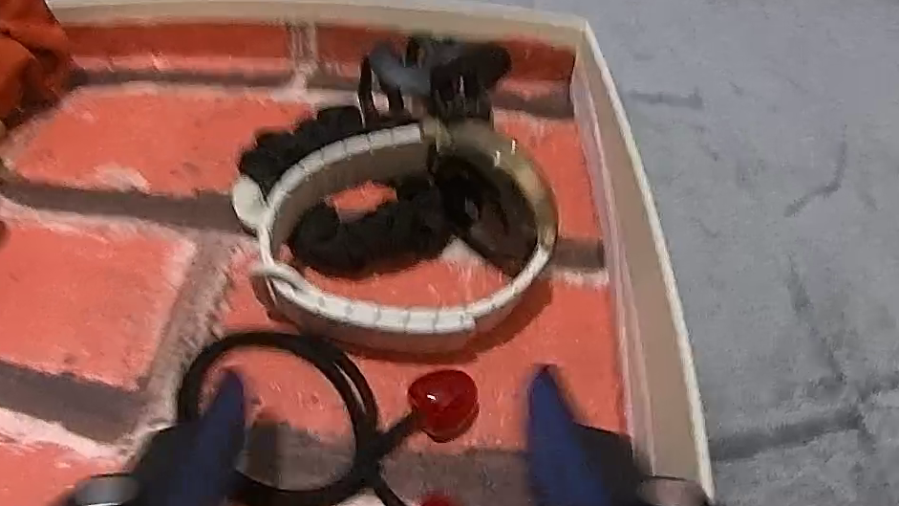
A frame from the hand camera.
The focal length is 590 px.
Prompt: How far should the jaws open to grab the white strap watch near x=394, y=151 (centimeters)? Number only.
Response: 7.5

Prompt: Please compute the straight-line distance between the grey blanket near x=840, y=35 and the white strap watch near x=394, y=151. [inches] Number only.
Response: 15.5

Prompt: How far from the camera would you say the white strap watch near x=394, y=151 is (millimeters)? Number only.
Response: 160

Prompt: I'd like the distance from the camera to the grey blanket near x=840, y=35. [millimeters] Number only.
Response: 323

